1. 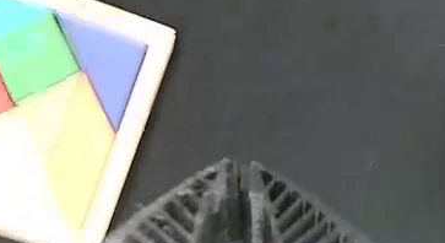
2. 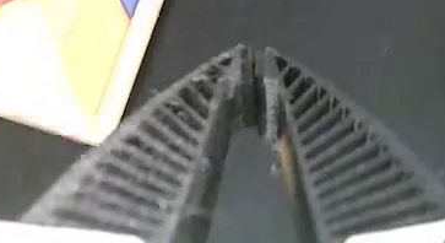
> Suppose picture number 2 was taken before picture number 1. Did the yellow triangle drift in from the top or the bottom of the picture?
The top
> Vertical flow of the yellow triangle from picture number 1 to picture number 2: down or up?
Up
